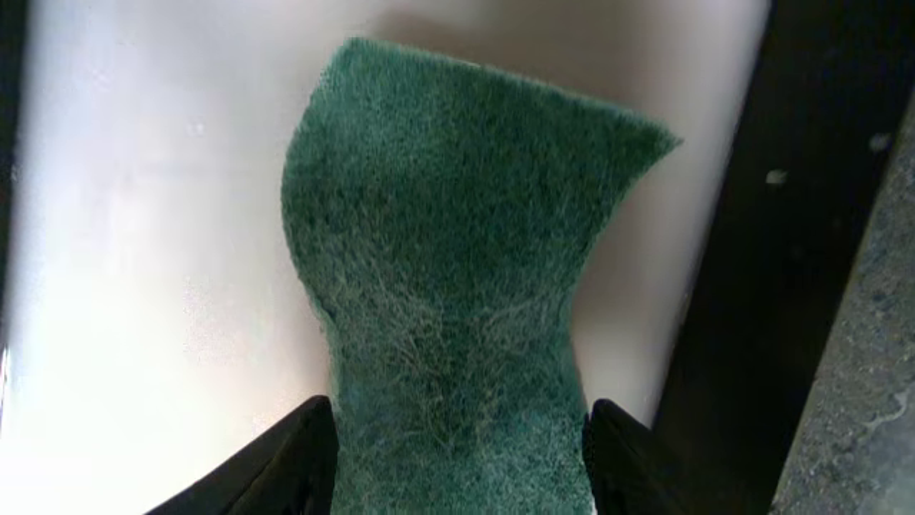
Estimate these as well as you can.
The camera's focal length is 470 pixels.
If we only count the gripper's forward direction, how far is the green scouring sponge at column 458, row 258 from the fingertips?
6 mm
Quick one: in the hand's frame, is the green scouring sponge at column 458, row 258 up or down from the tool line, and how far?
34 mm up
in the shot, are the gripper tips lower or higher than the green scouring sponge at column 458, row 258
lower
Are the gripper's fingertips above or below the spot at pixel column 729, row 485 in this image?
above
